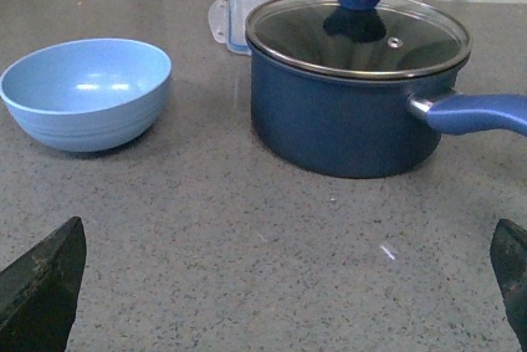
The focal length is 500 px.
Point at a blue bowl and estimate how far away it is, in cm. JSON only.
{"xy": [83, 95], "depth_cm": 44.8}
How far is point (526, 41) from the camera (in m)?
0.605
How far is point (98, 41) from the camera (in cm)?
45.1
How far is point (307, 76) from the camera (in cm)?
32.9
